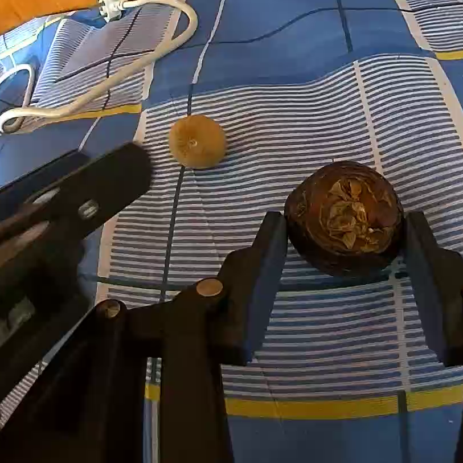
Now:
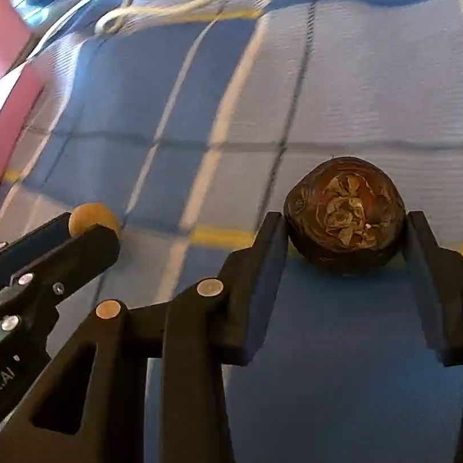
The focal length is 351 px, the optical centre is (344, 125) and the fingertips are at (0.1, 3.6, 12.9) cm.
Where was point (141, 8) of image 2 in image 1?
[34, 107]
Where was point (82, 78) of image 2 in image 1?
out of view
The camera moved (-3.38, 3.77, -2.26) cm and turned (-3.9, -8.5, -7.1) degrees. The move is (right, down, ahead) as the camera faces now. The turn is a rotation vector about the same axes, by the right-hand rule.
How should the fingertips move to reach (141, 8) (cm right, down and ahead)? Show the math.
Same point in image 1: (34, 107)
Lens distortion: too large to triangulate
Estimated depth ≈ 21.9 cm
Right of the camera ≈ -15.1 cm
Down from the camera ≈ -8.7 cm
Offset = (right, down, depth) - fingertips = (-15.1, -8.7, 21.9) - (0.1, 3.6, 12.9) = (-15.2, -12.3, 9.0) cm
Is that point where the fingertips would close? no
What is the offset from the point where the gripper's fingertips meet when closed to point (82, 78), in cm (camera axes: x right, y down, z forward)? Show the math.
Same point in image 1: out of view, so can't triangulate
Estimated depth ≈ 21.7 cm
Right of the camera ≈ -20.6 cm
Down from the camera ≈ -3.7 cm
Offset = (right, down, depth) - fingertips = (-20.6, -3.7, 21.7) - (0.1, 3.6, 12.9) = (-20.7, -7.3, 8.8) cm
Is that point where the fingertips would close? no
